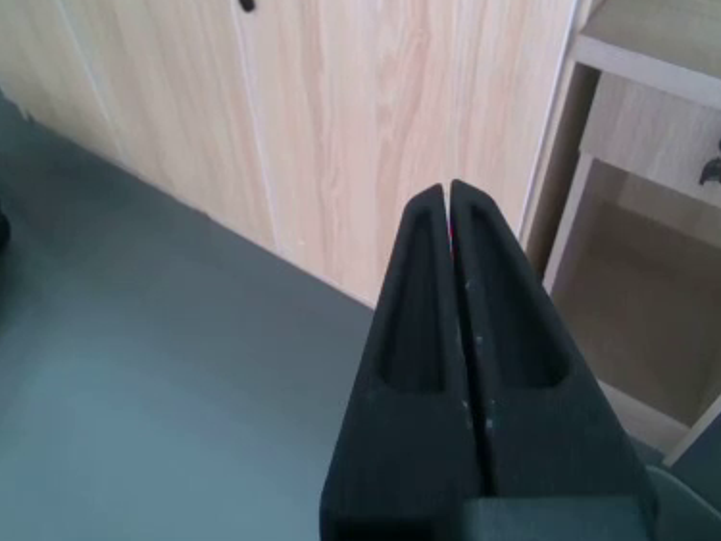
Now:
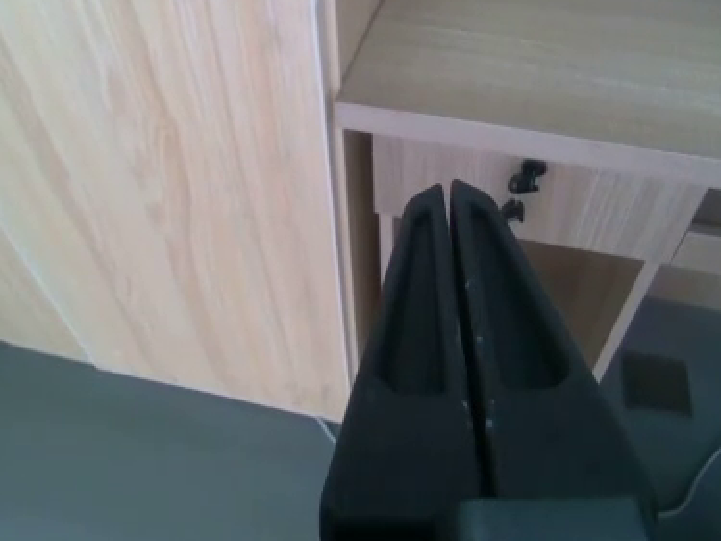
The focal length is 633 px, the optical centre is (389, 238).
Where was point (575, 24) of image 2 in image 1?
out of view
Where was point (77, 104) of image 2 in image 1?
[353, 3]
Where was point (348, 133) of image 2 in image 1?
[579, 67]
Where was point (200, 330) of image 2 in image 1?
[381, 235]
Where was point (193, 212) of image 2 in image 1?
[415, 119]
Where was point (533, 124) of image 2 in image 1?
out of view
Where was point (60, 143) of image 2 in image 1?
[326, 35]
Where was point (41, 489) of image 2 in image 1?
[212, 339]
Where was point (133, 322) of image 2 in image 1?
[325, 215]
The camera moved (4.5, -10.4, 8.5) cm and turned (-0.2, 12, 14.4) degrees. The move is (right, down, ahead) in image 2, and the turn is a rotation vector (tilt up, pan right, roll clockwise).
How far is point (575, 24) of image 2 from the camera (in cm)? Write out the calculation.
Same point in image 1: out of view, so can't triangulate
Depth ≈ 62.2 cm
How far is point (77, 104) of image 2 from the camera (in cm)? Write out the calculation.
Same point in image 1: (353, 3)
Lens distortion: small
Without the rotation = (353, 3) rotated by (0.2, -12, -14.4) degrees = (156, 24)
Disparity in y = 24 − 104 = -80 px
Pixels from centre = 24 − 238 = -214 px
Depth = (focal length × move down − pixels from centre × move ahead) ÷ disparity = (633 × (-10.4) − (-214) × 8.5) ÷ (-80) = (-6583.2 − (-1819)) ÷ (-80) = -4764.2 ÷ (-80) = 59.6 cm
